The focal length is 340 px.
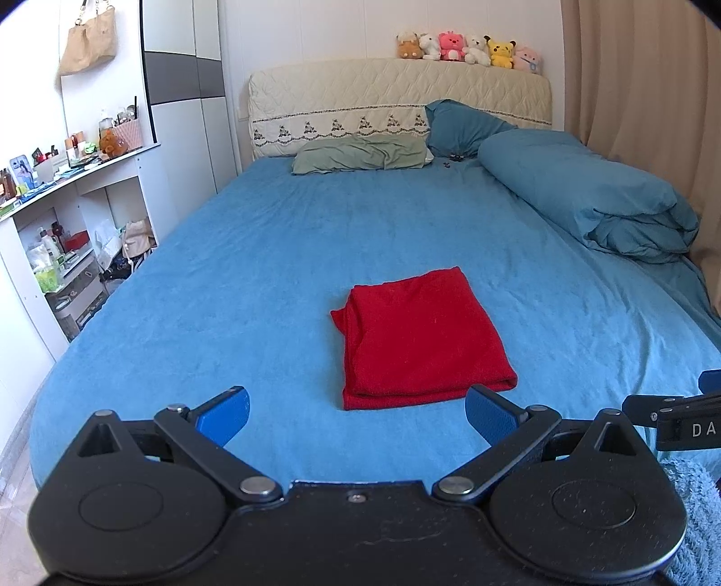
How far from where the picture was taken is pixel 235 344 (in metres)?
0.508

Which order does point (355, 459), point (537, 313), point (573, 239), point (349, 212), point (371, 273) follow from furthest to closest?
point (349, 212) → point (573, 239) → point (371, 273) → point (537, 313) → point (355, 459)

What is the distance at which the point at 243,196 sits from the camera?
1.154 meters

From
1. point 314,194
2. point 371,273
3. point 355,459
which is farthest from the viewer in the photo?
point 314,194

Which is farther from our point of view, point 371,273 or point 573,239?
point 573,239

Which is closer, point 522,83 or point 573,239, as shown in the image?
point 573,239

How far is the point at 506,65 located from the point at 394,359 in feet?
6.644

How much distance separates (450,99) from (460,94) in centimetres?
7.2

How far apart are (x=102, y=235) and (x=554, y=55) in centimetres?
260.5

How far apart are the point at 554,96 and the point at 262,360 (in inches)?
85.33

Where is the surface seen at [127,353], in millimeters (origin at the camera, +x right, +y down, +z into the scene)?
(-404, 70, 484)

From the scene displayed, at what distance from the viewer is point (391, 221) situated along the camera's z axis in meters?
0.897

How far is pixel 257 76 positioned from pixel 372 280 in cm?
173.2

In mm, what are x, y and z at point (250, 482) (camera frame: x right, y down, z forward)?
(-23, 35, 61)

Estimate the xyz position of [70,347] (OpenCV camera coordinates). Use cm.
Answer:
(-58.8, 6.9, 49.4)

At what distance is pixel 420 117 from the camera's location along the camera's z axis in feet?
5.386

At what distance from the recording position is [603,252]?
0.723 meters

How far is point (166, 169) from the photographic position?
1.111 m

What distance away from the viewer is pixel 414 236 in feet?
2.654

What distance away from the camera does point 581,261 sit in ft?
2.245

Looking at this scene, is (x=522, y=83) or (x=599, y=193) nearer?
(x=599, y=193)

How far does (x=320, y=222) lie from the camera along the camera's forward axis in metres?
0.917

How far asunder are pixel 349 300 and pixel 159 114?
1192 millimetres
